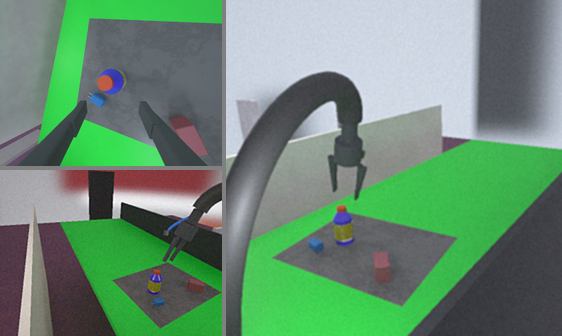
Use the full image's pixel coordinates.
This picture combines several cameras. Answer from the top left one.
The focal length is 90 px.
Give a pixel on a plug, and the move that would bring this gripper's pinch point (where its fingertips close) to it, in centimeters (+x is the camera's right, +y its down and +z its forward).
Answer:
(97, 99), offset (-4.3, 2.2, 16.4)

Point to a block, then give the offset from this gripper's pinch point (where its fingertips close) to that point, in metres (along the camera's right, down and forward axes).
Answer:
[188,135], offset (0.168, 0.085, 0.086)

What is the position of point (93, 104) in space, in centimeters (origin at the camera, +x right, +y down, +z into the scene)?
(-6.3, 7.4, 30.8)

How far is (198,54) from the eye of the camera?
21.0cm

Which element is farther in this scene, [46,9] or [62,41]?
[46,9]

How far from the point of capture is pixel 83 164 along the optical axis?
1.135 ft

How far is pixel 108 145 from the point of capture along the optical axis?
305 mm

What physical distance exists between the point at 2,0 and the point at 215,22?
0.68m

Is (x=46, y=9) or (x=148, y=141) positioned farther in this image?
(x=46, y=9)

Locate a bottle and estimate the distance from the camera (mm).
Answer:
(109, 82), 160 mm

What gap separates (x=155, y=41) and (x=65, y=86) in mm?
334

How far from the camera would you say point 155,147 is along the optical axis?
259mm

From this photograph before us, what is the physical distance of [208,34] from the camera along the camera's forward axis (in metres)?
0.20

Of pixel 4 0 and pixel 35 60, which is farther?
pixel 35 60

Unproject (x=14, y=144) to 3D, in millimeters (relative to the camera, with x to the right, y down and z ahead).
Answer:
(-1402, 895, 1279)

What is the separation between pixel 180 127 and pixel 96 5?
0.41 m

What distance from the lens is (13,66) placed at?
427 millimetres

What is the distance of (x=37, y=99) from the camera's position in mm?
602

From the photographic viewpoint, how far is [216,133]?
8.42 inches

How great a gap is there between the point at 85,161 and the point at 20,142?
5.605 feet
